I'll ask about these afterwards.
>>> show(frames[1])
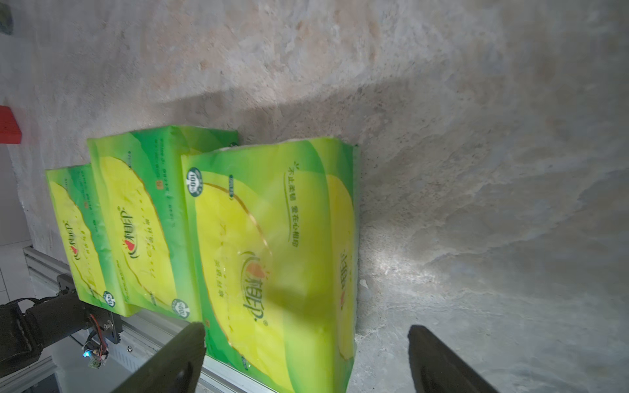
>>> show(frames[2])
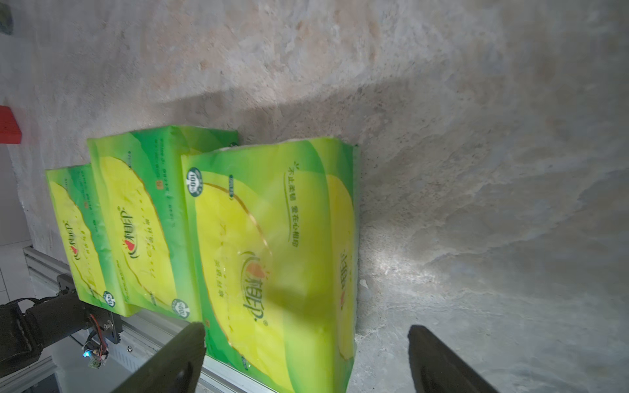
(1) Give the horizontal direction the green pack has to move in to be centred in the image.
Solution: right
